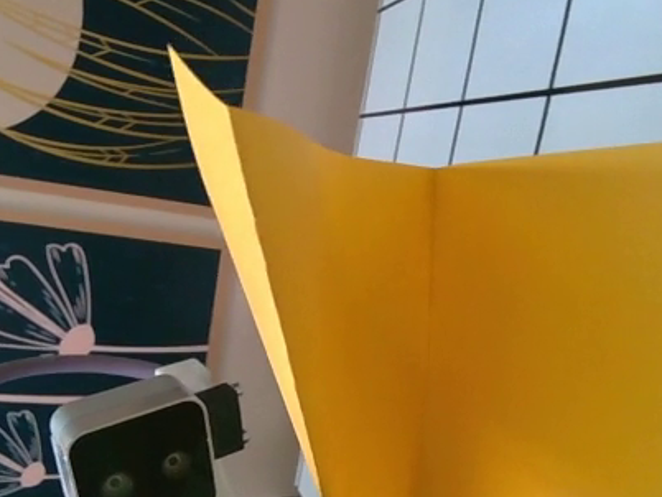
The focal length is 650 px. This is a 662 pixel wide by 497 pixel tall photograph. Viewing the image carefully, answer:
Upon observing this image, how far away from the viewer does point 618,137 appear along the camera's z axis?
1.036ft

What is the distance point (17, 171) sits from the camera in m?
0.625

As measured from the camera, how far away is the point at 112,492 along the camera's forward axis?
0.600 ft

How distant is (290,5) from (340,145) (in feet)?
0.483

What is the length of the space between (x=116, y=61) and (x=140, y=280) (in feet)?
0.704

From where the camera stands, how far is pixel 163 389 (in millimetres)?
195

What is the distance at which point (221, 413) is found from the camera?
0.650 ft

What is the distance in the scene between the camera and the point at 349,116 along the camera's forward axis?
2.290 feet

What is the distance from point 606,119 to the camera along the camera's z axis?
1.067 ft

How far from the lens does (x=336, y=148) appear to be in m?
0.696

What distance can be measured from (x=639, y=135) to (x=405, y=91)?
0.285 metres

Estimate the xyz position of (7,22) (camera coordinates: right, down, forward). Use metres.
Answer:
(-0.299, -0.209, 0.612)

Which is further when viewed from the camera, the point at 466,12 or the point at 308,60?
the point at 308,60

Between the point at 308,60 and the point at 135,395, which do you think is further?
the point at 308,60

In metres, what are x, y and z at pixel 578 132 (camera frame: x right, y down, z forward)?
(0.128, -0.059, 0.343)

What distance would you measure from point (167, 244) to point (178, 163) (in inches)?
3.25

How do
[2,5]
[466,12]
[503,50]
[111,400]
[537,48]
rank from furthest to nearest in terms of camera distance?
1. [2,5]
2. [466,12]
3. [503,50]
4. [537,48]
5. [111,400]
